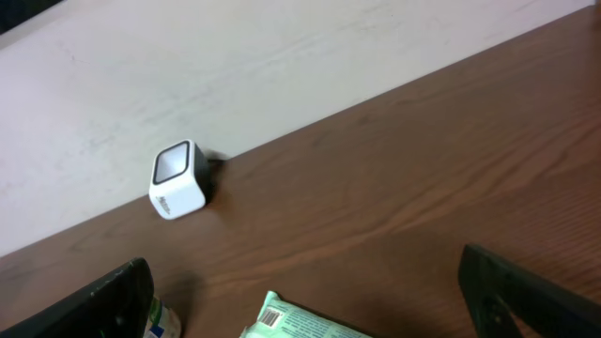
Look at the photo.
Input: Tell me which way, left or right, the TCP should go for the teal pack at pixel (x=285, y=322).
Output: Left
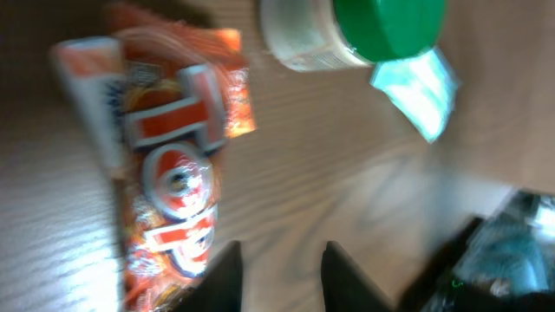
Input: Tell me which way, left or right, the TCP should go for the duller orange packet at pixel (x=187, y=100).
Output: Left
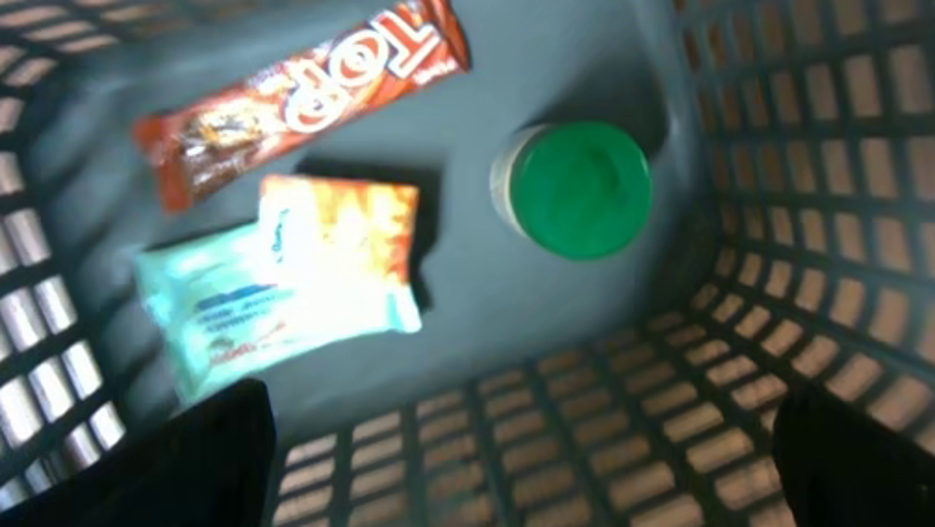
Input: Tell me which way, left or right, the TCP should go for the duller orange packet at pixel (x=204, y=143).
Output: Left
